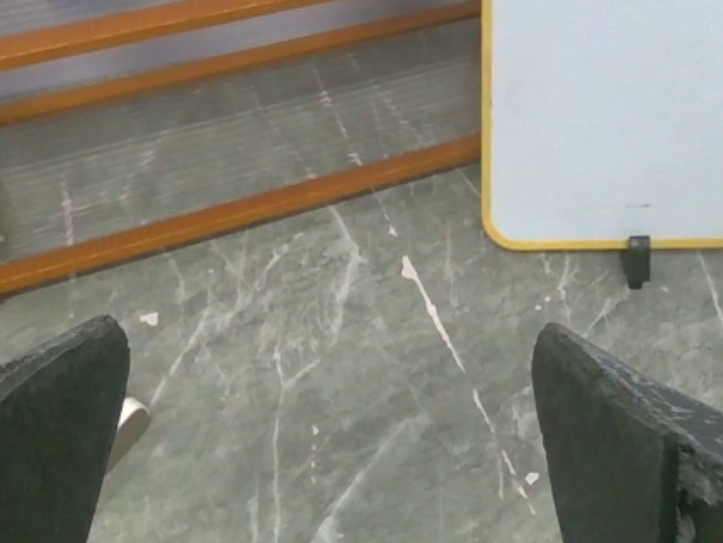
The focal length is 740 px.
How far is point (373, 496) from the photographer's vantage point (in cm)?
41.7

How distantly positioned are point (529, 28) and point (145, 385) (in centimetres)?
33.1

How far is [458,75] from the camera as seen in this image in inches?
25.80

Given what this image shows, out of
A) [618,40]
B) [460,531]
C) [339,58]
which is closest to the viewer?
[460,531]

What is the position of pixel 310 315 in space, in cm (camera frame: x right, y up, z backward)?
(-3.4, -2.9, -49.1)

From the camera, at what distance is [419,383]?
0.462 meters

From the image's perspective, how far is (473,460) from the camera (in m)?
0.432

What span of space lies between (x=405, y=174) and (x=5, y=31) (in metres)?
0.286

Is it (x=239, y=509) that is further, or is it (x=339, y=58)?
(x=339, y=58)

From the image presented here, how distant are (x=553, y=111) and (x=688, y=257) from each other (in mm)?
153

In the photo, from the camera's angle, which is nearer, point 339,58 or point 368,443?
point 368,443

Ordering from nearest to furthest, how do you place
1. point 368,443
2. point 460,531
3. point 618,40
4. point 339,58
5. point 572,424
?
point 572,424
point 460,531
point 368,443
point 618,40
point 339,58

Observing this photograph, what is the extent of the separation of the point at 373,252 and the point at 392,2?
28.4 centimetres

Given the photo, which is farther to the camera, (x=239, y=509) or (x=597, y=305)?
(x=597, y=305)

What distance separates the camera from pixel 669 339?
0.487 m

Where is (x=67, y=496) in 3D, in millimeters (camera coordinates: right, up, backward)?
(-48, -36, -120)

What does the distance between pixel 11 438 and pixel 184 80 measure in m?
0.569

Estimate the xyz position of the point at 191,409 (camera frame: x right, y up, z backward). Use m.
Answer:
(-0.103, -0.083, -0.447)

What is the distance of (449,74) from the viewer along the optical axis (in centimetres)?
65.5

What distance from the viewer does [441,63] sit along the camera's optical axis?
2.178ft

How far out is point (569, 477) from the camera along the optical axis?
12.3 cm

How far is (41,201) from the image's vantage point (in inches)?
21.44

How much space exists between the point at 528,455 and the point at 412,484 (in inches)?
2.80
